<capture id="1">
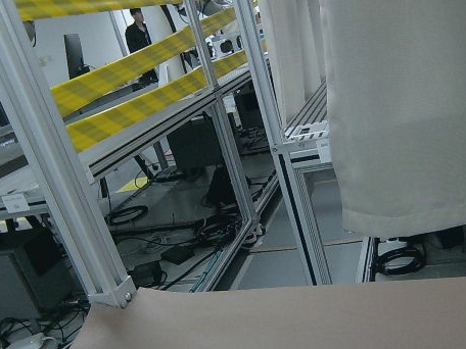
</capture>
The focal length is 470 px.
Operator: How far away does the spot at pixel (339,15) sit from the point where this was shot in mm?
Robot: The camera is 691 mm from the spot at pixel (339,15).
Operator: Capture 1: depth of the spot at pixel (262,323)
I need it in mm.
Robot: Roughly 445 mm from the viewpoint.
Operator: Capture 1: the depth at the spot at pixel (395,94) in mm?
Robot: Roughly 690 mm from the viewpoint.
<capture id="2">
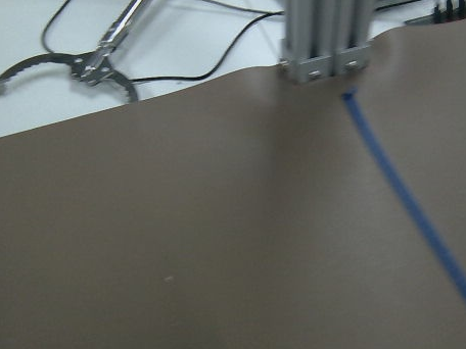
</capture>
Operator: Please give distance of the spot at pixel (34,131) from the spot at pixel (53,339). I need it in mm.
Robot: 166 mm
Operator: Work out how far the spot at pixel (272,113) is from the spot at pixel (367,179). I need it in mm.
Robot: Close to 89 mm.
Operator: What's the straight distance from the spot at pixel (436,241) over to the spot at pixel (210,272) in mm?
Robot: About 144 mm, straight-line.
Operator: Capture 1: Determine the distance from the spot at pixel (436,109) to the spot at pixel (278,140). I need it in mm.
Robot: Approximately 423 mm.
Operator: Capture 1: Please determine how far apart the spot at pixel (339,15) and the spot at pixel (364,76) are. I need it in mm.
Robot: ~95 mm
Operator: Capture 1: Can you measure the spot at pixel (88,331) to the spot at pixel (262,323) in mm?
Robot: Somewhere around 233 mm.
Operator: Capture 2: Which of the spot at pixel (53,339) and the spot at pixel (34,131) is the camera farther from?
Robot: The spot at pixel (34,131), I'd say.
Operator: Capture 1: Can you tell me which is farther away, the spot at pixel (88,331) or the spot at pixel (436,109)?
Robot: The spot at pixel (436,109) sits farther back.
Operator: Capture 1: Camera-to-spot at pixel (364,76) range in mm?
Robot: Close to 703 mm.
